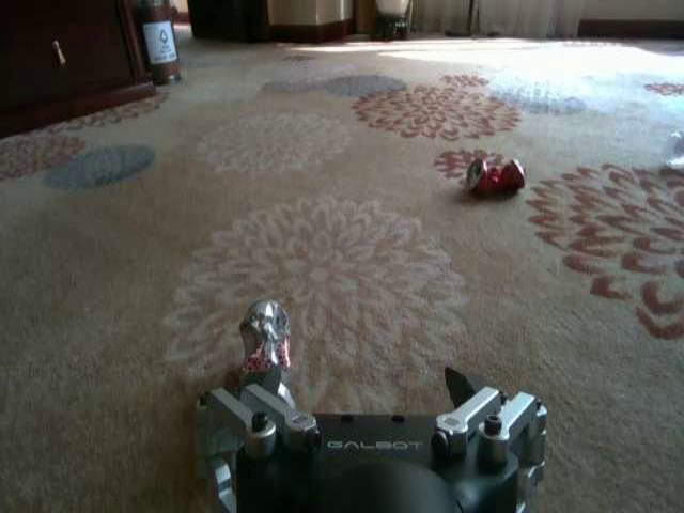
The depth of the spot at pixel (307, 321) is 45.5 centimetres.
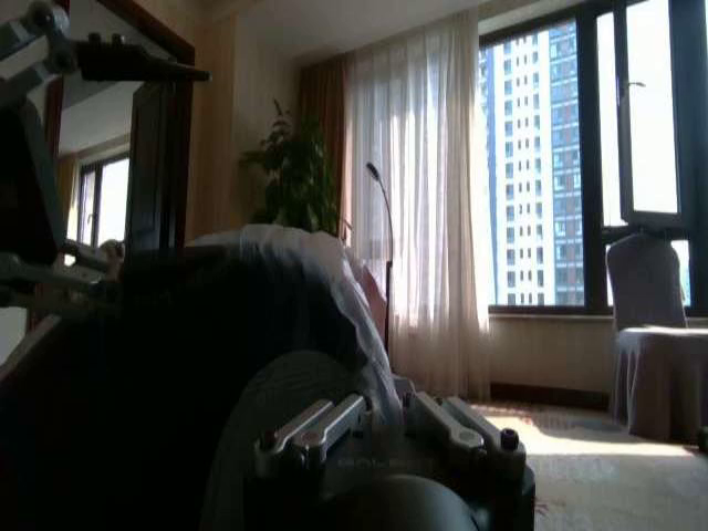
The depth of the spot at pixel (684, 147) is 239.4 centimetres.
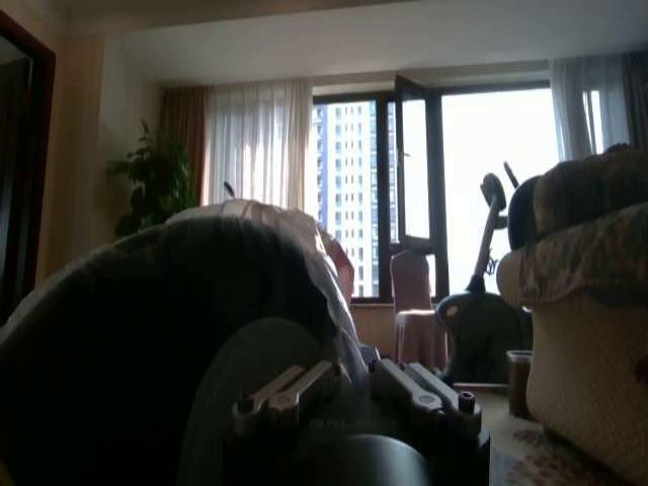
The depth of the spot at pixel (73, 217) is 270.7 centimetres.
